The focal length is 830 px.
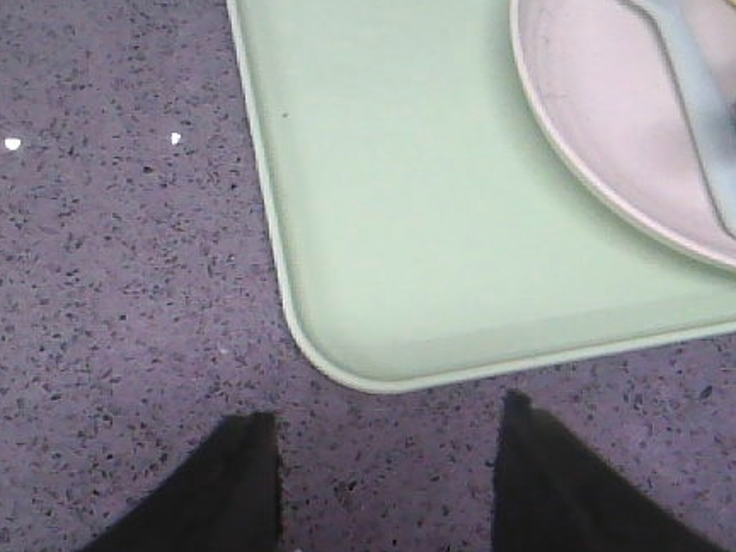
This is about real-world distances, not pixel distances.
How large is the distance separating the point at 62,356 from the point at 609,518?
0.228 metres

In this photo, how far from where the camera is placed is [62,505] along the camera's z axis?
25.7cm

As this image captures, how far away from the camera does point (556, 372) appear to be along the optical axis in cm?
28.9

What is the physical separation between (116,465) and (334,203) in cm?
11.7

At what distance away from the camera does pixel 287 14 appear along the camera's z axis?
343mm

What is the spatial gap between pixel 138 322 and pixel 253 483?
194 millimetres

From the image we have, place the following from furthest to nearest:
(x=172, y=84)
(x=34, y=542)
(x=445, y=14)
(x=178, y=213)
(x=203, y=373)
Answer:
(x=445, y=14), (x=172, y=84), (x=178, y=213), (x=203, y=373), (x=34, y=542)

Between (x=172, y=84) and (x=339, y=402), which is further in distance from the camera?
(x=172, y=84)

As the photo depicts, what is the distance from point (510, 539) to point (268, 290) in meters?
0.195

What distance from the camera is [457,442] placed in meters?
0.276

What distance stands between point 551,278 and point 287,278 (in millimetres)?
97

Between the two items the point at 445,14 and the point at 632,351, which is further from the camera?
the point at 445,14

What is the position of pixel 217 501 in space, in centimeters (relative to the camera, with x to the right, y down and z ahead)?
(-1.6, 2.4, 8.9)

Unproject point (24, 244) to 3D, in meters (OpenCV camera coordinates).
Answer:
(-0.118, -0.011, 0.291)

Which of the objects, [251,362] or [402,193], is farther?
[402,193]

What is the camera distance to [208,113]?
0.321 metres

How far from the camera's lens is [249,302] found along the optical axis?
0.951 ft

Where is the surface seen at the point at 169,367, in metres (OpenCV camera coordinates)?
(-0.065, 0.030, 0.278)

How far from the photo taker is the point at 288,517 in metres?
0.261

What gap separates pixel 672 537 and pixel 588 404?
210 millimetres

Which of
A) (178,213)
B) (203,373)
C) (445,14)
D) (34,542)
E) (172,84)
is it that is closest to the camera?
(34,542)

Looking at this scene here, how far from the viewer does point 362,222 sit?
1.004 ft

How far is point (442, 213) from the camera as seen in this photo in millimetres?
310
